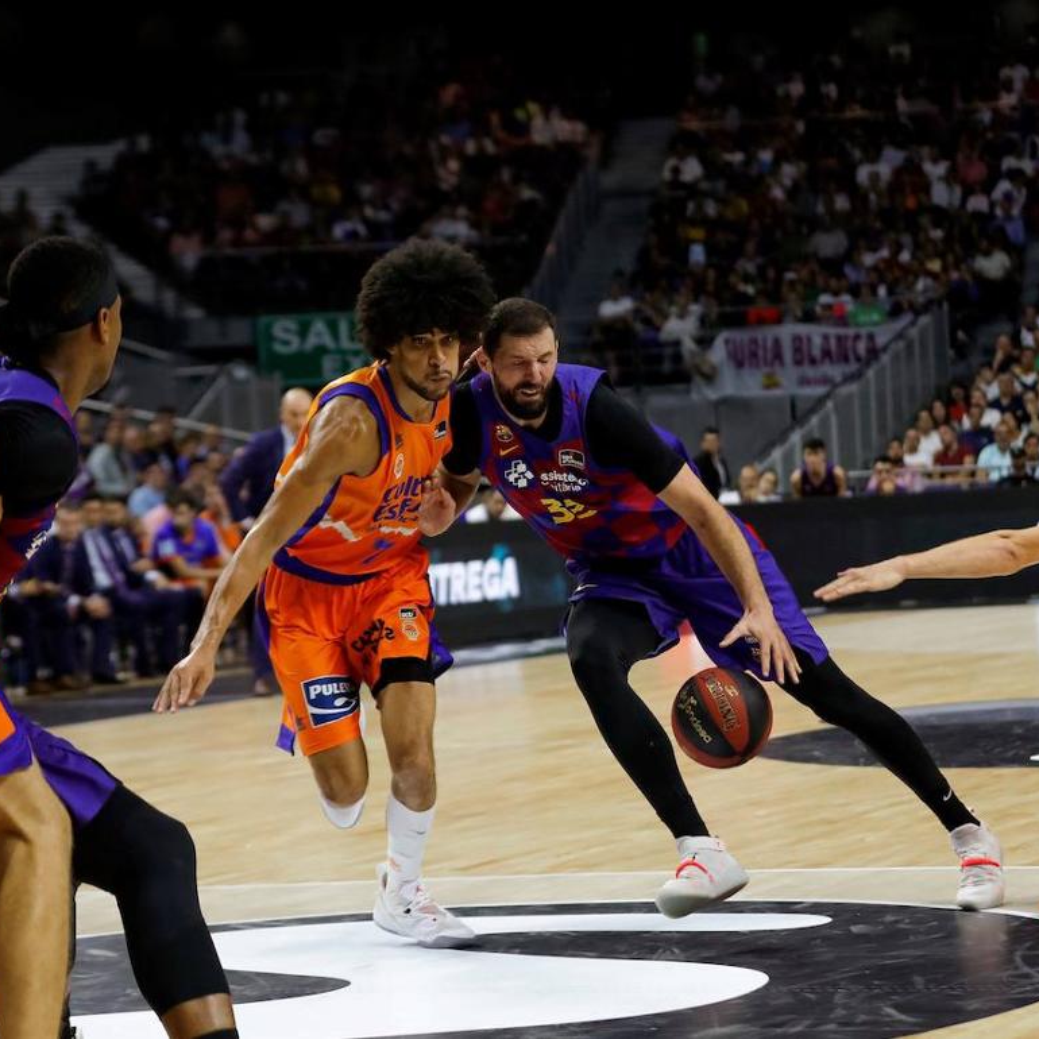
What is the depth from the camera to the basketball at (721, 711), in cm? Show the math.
Edges: (721, 667), (721, 769)
Physical size across the view: about 28.2 cm
Apparent size = 769 - 667 = 102 px
Focal length: about 2220 px
Depth = focal length * physical size / apparent size = 2220 * 28.2 / 102 = 613.8 cm
